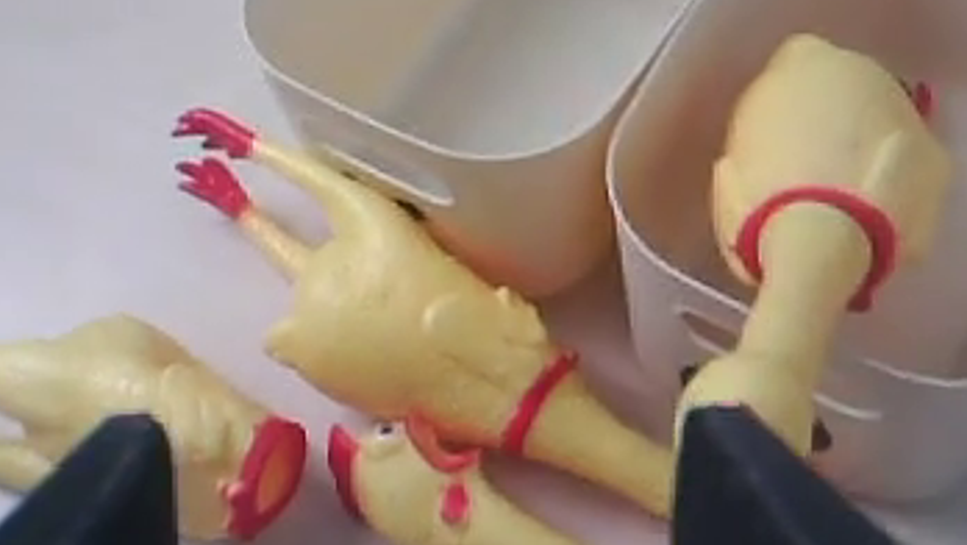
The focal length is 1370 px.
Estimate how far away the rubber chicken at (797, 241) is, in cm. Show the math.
True size: about 7.1 cm
Edge pixels: (712, 215), (892, 270)
Size in the image = sqrt((892 - 712)^2 + (270 - 215)^2) = 188 px
Depth = focal length * true size / size in the image = 1370 * 7.1 / 188 = 51.7 cm
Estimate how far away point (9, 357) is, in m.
0.587
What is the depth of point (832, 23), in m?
0.667
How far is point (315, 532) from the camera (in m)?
0.603
